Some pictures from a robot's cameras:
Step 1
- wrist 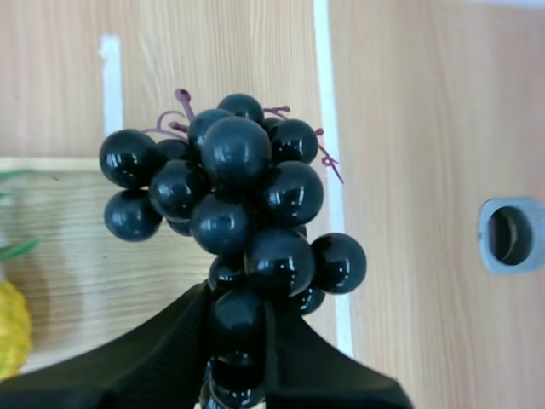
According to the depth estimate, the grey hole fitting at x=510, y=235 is 12.1 inches from the camera.
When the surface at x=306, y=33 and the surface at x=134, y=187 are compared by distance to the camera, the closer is the surface at x=134, y=187.
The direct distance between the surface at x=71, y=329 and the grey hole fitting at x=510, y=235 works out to 14.7 inches.
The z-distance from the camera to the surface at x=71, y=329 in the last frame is 8.6 inches.
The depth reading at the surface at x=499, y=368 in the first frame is 11.7 inches.
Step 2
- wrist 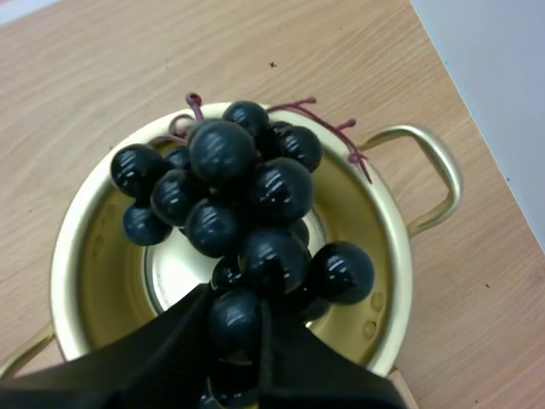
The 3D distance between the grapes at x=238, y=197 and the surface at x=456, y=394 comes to 9.5 inches.
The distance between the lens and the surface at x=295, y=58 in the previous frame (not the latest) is 10.6 inches.
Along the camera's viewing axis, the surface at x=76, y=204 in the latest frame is 5.7 inches out.
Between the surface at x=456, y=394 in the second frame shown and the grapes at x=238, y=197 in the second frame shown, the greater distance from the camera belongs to the surface at x=456, y=394 in the second frame shown.
